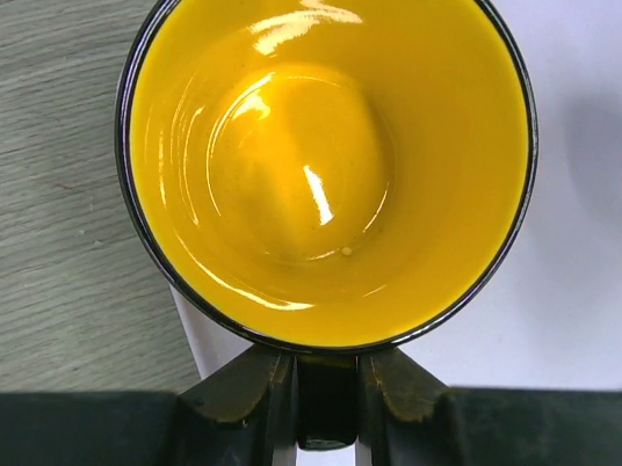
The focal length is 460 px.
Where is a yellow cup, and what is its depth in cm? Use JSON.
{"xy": [326, 143], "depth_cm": 13.1}
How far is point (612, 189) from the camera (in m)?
0.219
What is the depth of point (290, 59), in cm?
12.1
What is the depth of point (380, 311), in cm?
10.9
